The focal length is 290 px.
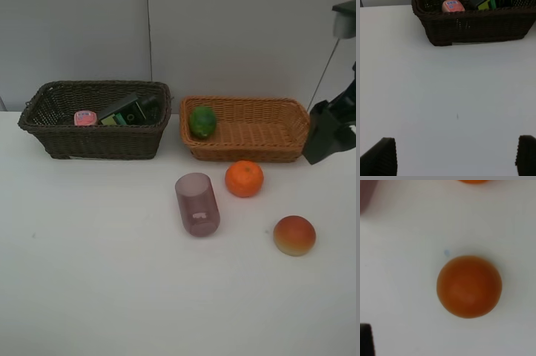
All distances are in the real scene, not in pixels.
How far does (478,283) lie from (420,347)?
10.8 centimetres

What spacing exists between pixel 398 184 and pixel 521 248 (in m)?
0.15

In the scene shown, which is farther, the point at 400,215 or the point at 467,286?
the point at 400,215

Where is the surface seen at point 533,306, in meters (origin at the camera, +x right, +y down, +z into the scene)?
(0.096, 0.043, 0.326)

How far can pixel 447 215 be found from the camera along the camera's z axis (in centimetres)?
32.0

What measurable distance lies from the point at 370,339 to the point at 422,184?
229mm

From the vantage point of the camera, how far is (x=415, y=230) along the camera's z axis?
0.32m

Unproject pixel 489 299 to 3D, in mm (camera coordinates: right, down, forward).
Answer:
(40, 31, 284)

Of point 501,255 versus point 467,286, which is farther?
point 501,255

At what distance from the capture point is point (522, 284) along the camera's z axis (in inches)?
12.77

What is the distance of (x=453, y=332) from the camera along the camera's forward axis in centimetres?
33.1

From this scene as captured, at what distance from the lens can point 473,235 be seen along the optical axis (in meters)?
0.32

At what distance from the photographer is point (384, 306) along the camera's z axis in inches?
13.04

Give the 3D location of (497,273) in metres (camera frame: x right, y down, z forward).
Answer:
(0.051, 0.006, 0.302)

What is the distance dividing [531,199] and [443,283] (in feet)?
0.44

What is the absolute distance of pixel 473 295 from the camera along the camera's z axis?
0.28m

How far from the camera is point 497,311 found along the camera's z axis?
0.33 metres

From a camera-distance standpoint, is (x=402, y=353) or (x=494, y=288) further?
(x=402, y=353)

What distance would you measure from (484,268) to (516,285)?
57 millimetres

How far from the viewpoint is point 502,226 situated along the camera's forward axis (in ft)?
1.05

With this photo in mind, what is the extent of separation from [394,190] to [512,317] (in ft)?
0.62
